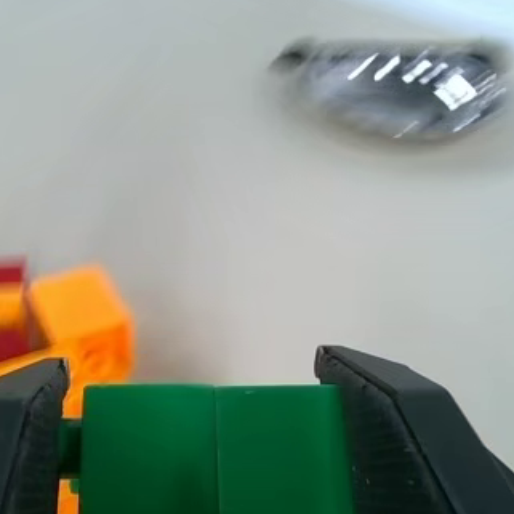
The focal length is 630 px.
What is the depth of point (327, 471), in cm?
8.7
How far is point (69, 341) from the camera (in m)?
0.227
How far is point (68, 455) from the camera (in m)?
0.091
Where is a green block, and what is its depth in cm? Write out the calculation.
Location: (218, 500)
Edges: (80, 502), (352, 501)
Size in the image = sqrt((352 - 80)^2 + (502 - 501)^2) = 272 px
True size: about 3.7 cm
Depth = focal length * true size / size in the image = 630 * 3.7 / 272 = 8.6 cm
